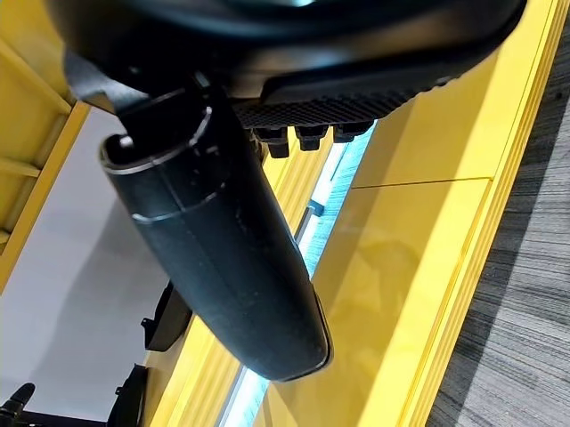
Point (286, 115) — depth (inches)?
2.7
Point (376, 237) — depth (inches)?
26.1
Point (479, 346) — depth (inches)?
24.2
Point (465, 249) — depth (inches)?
18.2
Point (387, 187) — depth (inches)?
28.2
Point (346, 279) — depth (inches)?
27.2
